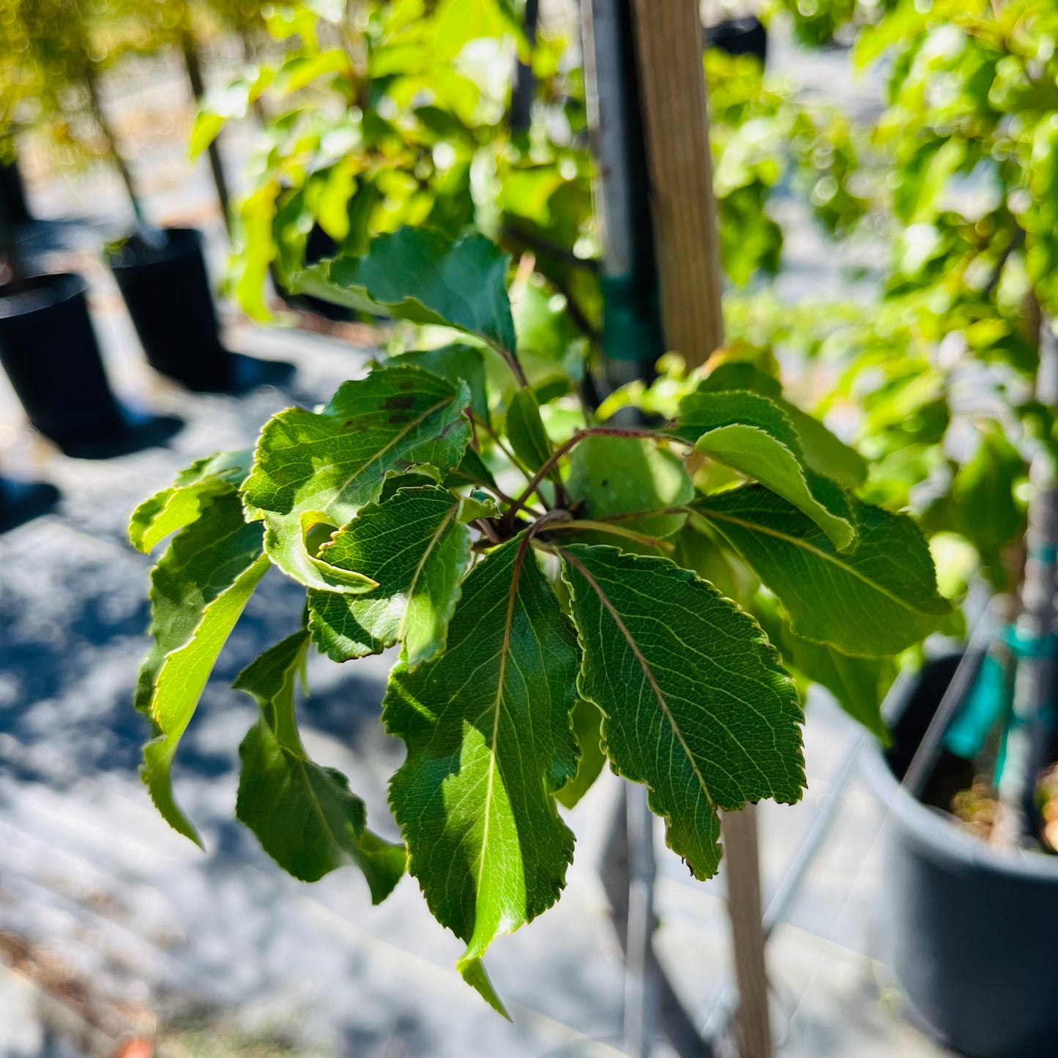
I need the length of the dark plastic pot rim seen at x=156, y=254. 0.24m
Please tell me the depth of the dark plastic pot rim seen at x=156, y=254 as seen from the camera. 3.60m
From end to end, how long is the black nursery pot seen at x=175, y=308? 0.39m
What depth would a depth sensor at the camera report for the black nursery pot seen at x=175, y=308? 3.42m
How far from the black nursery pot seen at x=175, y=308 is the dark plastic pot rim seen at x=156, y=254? 0.25m
